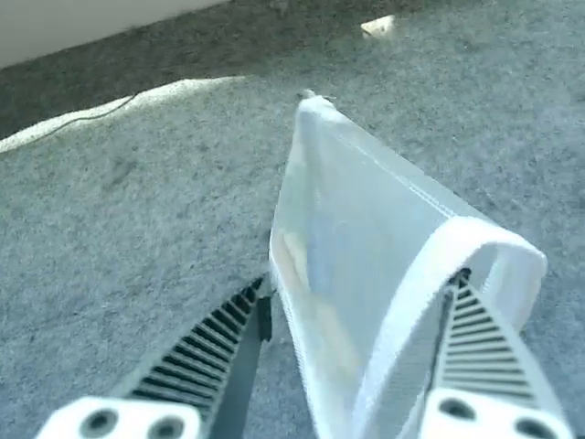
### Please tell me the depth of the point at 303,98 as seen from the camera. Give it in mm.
The depth is 388 mm.

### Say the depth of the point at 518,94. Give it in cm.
36.8 cm.

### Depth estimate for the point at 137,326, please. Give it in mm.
The depth is 313 mm.

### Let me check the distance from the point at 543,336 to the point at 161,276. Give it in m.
Around 0.281 m, point to point.

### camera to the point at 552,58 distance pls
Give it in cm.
Depth: 38.2 cm.

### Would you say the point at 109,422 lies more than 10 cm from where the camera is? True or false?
False.

